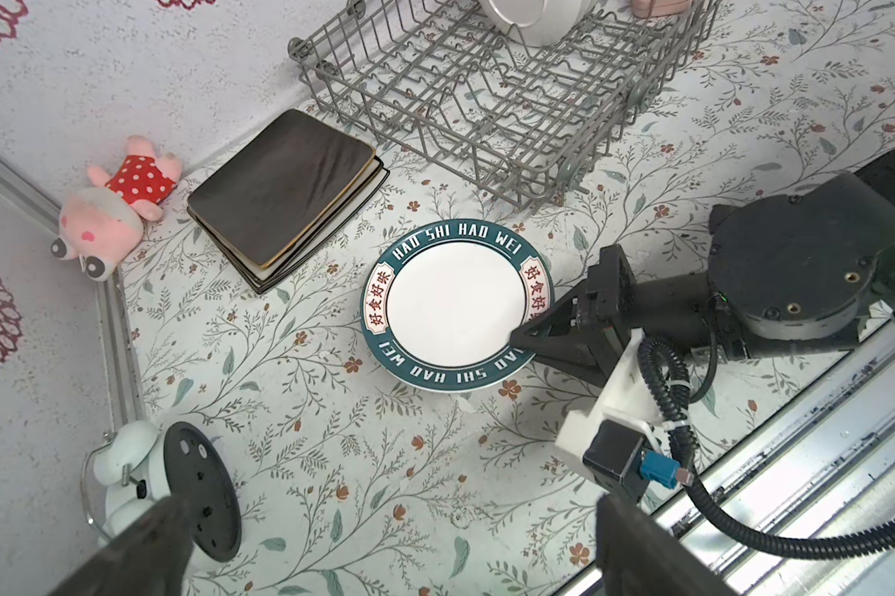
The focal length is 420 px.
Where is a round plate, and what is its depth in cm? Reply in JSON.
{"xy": [457, 284], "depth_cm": 42.7}
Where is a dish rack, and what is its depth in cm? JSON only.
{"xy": [507, 112], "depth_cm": 58.9}
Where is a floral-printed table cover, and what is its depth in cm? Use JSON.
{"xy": [419, 519], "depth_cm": 36.6}
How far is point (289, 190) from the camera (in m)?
0.541
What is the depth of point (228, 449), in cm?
44.5
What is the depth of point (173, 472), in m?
0.332
